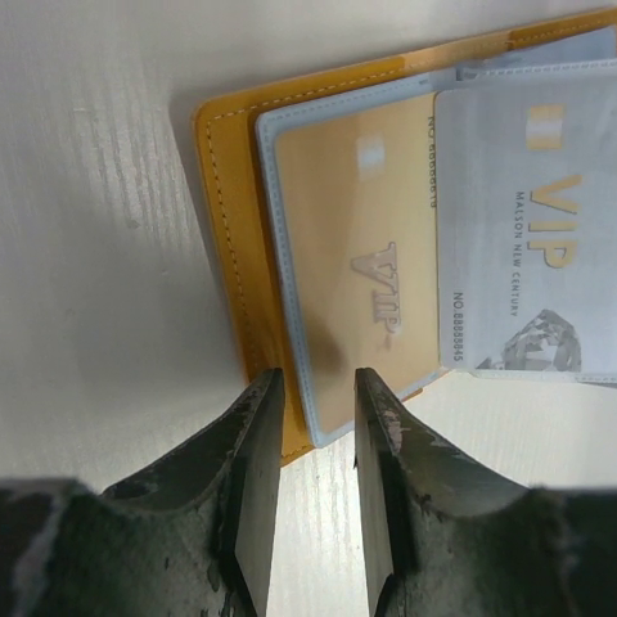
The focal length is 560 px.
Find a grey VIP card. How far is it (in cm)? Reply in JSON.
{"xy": [552, 135], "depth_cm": 14.1}
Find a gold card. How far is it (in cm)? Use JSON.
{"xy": [354, 160], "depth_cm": 13.4}
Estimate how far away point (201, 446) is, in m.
0.092
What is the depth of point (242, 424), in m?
0.102
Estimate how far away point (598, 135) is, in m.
0.138
